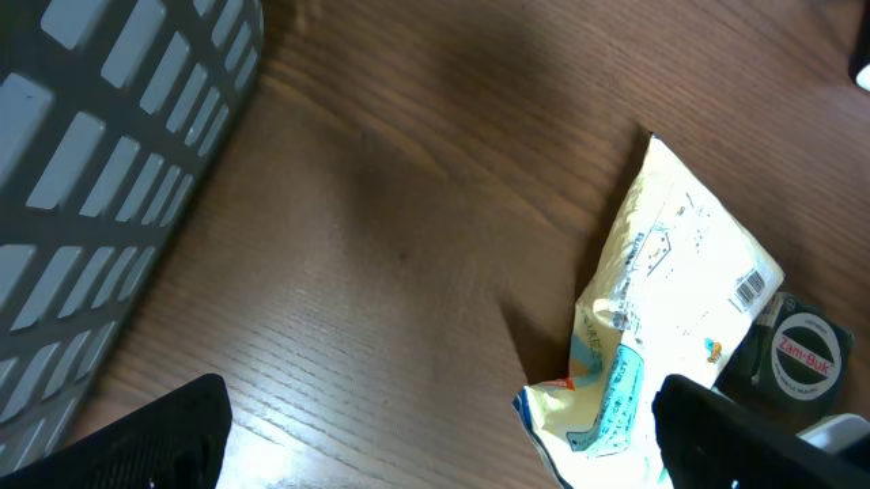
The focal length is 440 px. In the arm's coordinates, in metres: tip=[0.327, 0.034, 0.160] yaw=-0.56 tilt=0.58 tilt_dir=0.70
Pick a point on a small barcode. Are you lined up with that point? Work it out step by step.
Small barcode: pixel (751, 287)
Spot straight below the gripper: (380, 327)
Error right in the image ≈ 0.219 m
Error up in the image ≈ 0.026 m
Image right, in the arm's axes = (cos(yaw), sin(yaw)) = (cos(-0.56), sin(-0.56)) = (0.847, -0.531)
Image up, in the arm's axes = (-sin(yaw), cos(yaw)) = (0.531, 0.847)
Move = error right × image right + error up × image up = 0.219 × (0.847, -0.531) + 0.026 × (0.531, 0.847) = (0.199, -0.094) m
Goal = tip + move = (0.327, 0.034) + (0.199, -0.094) = (0.526, -0.060) m
Length of the move = √(0.199² + (-0.094)²) = 0.220 m
Lined up (within 0.02 m)? 0.220 ≥ 0.02, so no
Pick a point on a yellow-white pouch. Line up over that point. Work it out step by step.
Yellow-white pouch: pixel (687, 279)
Spot straight below the gripper: (380, 327)
Error right in the image ≈ 0.169 m
Error up in the image ≈ 0.030 m
Image right, in the arm's axes = (cos(yaw), sin(yaw)) = (cos(-0.56), sin(-0.56)) = (0.847, -0.531)
Image up, in the arm's axes = (-sin(yaw), cos(yaw)) = (0.531, 0.847)
Move = error right × image right + error up × image up = 0.169 × (0.847, -0.531) + 0.030 × (0.531, 0.847) = (0.159, -0.064) m
Goal = tip + move = (0.327, 0.034) + (0.159, -0.064) = (0.486, -0.030) m
Length of the move = √(0.159² + (-0.064)²) = 0.171 m
Lined up to begin with (within 0.02 m)? 0.171 ≥ 0.02, so no
